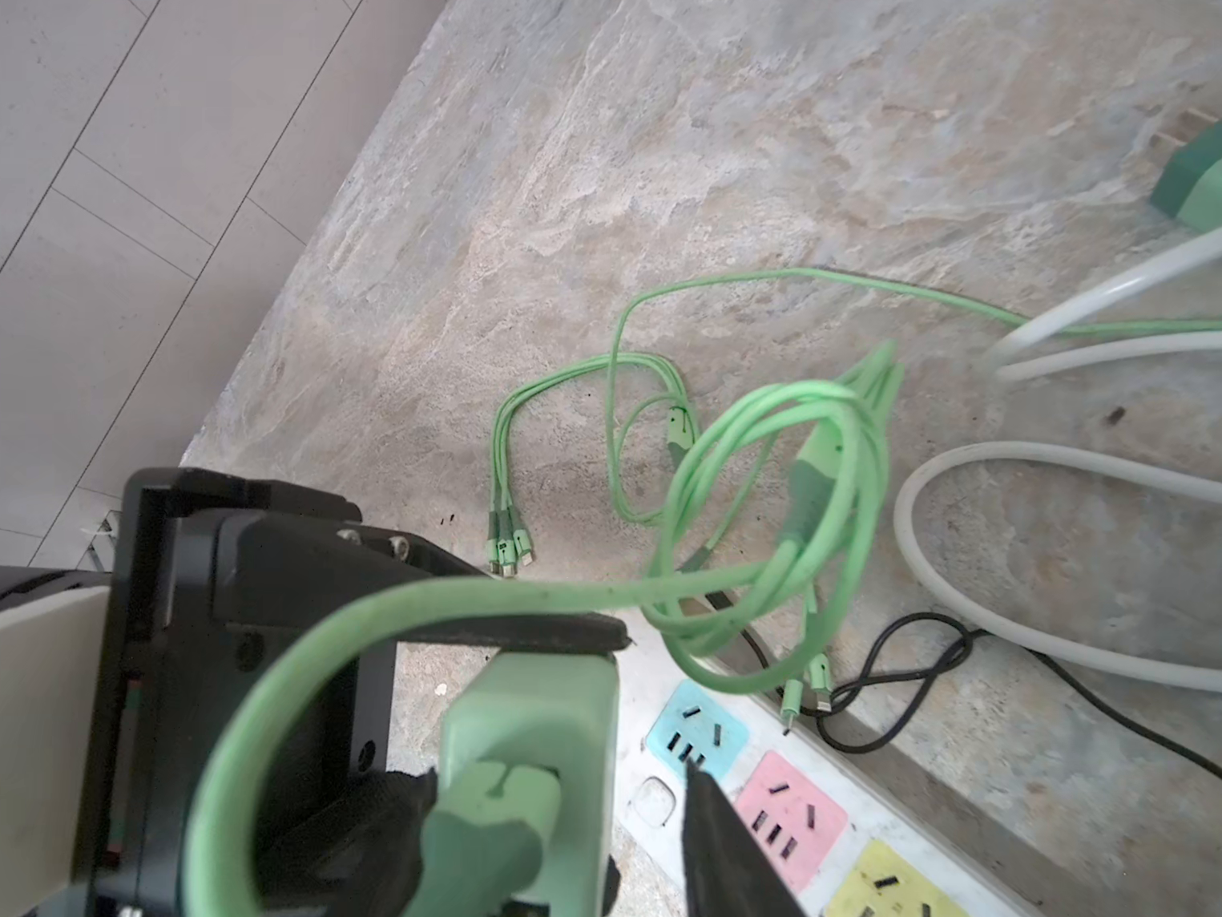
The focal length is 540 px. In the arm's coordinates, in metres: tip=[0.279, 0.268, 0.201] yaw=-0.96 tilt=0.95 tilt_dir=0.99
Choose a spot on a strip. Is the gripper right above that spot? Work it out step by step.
Strip: pixel (792, 815)
Going straight down, the gripper lands at: (555, 807)
Offset right in the picture ≈ 0.020 m
Offset up in the picture ≈ -0.017 m
Picture right, in the arm's axes = (cos(yaw), sin(yaw)) = (cos(-0.96), sin(-0.96)) = (0.574, -0.819)
Picture up, in the arm's axes = (-sin(yaw), cos(yaw)) = (0.819, 0.574)
Move = offset right · picture right + offset up · picture up = 0.020 · (0.574, -0.819) + (-0.017) · (0.819, 0.574) = (-0.002, -0.026) m
Target = tip + move = (0.279, 0.268) + (-0.002, -0.026) = (0.277, 0.242) m
Length of the move = √((-0.002)² + (-0.026)²) = 0.026 m
Lined up (within 0.02 m)? 0.026 ≥ 0.02, so no
